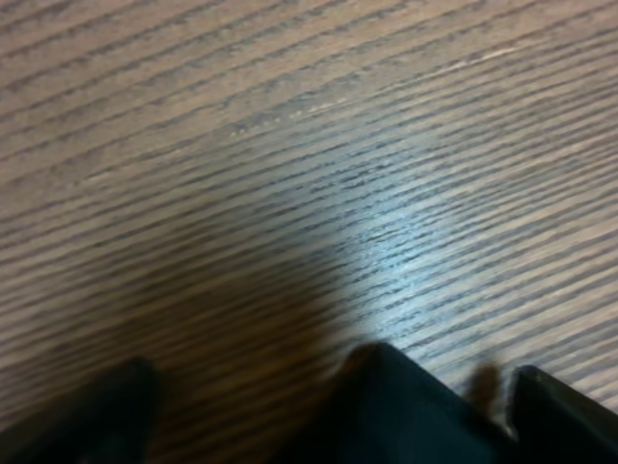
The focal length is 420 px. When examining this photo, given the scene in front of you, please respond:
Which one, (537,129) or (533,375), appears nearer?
(533,375)

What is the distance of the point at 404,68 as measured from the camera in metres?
0.115

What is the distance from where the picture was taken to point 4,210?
4.34 inches

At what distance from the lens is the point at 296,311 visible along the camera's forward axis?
0.348 ft

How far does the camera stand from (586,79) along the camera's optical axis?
114mm

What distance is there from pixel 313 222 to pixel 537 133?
0.221 feet

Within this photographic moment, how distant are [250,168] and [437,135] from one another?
0.051 metres

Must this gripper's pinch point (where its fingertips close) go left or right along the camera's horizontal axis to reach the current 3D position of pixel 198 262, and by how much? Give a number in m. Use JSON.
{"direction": "left", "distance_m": 0.033}

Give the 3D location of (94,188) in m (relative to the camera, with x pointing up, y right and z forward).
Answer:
(0.011, -0.055, 0.111)

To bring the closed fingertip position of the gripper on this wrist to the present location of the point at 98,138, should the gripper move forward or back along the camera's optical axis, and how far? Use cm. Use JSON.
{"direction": "forward", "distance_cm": 1.8}

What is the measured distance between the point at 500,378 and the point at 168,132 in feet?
0.352

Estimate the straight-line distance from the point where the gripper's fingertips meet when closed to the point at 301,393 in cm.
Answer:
1.3

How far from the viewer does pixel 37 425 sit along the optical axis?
0.215 feet

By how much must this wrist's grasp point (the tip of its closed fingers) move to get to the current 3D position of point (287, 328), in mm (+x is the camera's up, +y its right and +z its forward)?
(10, -11, 11)

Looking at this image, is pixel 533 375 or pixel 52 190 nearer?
pixel 533 375

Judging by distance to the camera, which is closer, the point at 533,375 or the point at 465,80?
the point at 533,375

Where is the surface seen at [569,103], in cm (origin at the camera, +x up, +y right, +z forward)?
(3.6, 7.4, 11.3)

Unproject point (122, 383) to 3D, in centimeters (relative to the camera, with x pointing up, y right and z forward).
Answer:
(-3.0, -3.6, 8.4)

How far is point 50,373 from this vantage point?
0.343ft

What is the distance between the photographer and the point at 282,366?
0.104m

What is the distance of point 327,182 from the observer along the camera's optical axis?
11.1cm

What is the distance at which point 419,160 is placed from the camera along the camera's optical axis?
4.38 inches

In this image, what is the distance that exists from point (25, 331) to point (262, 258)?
0.197ft

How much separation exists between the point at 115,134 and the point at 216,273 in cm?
4.6

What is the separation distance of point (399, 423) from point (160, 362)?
5.9 cm
